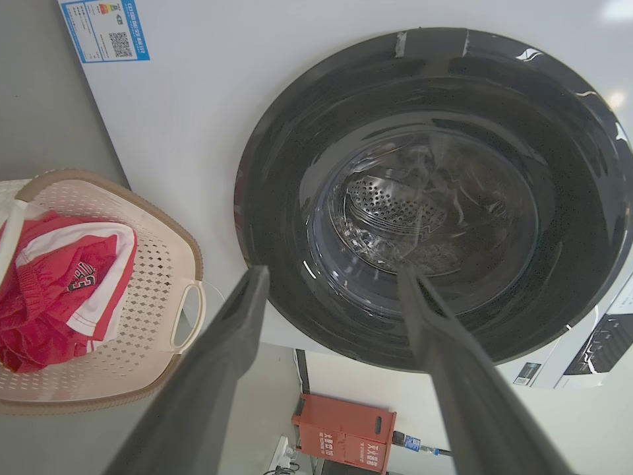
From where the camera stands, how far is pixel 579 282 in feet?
1.231

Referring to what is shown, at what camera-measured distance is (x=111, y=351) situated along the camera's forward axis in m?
0.464

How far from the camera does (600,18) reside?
0.248m

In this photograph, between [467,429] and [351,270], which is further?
[351,270]

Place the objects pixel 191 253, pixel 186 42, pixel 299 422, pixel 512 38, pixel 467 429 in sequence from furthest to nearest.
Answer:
pixel 299 422 > pixel 191 253 > pixel 186 42 > pixel 512 38 > pixel 467 429

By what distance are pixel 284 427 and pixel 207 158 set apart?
50.35 inches

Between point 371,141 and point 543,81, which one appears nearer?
point 543,81

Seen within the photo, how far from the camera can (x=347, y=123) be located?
367 millimetres

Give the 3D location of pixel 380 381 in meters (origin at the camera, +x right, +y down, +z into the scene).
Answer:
(0.263, 0.590, 1.324)

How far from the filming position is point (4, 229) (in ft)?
0.904

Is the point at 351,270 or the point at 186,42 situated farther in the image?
the point at 351,270

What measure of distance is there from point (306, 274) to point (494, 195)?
289mm

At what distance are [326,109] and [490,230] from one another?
0.273 metres

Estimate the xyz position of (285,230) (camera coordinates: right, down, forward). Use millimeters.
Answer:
(-45, -10, 470)

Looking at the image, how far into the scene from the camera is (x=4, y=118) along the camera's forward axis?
383 mm

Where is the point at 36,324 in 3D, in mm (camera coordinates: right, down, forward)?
(-333, 103, 397)

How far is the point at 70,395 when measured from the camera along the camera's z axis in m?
0.384

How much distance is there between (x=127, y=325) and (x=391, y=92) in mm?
482

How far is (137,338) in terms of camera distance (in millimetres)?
484

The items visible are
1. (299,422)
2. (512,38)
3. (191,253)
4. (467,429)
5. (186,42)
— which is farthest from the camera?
(299,422)

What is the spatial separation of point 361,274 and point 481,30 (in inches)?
14.36

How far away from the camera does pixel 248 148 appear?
1.325ft

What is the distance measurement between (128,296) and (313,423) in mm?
1133
